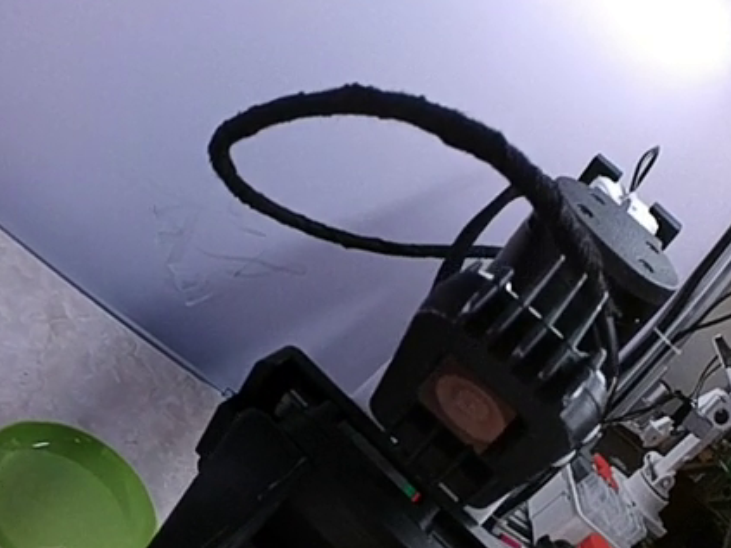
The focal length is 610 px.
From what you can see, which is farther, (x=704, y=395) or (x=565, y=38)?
(x=704, y=395)

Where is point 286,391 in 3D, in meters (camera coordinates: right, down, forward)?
(-0.022, 0.033, 0.169)

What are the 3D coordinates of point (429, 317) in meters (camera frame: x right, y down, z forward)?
(0.010, 0.007, 0.099)

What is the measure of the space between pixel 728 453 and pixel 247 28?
13.318ft

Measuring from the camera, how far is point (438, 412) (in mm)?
113

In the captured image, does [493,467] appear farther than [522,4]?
No

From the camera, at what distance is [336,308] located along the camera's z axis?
0.720 metres

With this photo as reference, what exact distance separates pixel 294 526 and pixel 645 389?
2.169ft

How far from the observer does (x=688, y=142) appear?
2.105 feet

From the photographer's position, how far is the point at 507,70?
628 mm

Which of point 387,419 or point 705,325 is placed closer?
point 387,419

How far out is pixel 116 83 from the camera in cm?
64.5

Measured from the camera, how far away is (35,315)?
545 mm

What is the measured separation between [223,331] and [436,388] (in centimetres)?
65.6

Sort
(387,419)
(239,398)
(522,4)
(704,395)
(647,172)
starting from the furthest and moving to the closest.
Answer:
(704,395) → (647,172) → (522,4) → (239,398) → (387,419)

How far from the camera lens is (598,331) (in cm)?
10.0

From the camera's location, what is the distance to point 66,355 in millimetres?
535

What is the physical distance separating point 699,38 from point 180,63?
598 mm

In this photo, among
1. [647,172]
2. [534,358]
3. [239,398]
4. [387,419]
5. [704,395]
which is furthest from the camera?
[704,395]

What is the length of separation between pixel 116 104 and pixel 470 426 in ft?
2.184

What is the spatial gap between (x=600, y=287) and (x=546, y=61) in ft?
1.942

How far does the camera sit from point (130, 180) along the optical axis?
2.235 feet

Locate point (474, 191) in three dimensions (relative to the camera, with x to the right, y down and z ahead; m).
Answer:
(0.121, -0.091, 0.669)
